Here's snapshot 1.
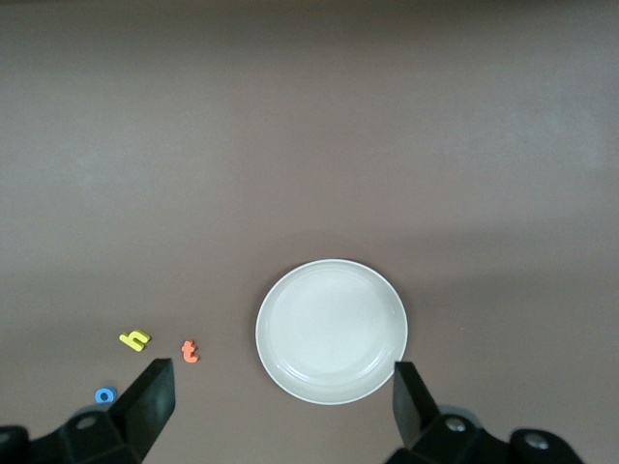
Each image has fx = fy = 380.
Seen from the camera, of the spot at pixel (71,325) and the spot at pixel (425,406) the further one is the spot at pixel (71,325).
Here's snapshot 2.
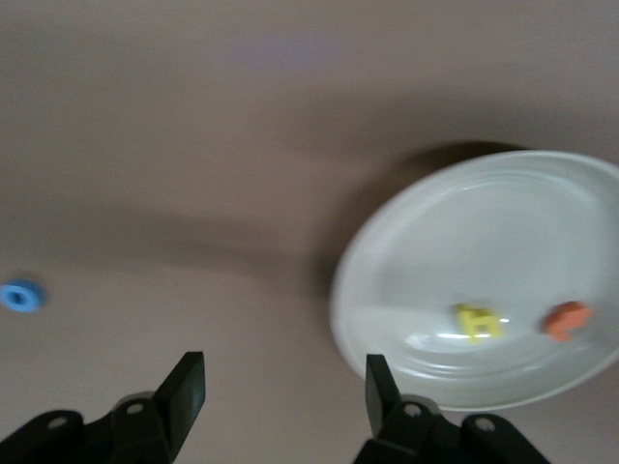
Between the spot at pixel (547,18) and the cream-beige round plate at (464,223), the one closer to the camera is the spot at pixel (547,18).
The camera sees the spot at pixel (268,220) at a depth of 0.235m.
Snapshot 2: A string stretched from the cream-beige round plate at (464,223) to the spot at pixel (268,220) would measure 0.120m.
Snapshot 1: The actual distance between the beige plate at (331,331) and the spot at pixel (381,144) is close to 0.256m.
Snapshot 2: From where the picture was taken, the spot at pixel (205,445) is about 0.349m away.
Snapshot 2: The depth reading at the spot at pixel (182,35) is 0.188m.
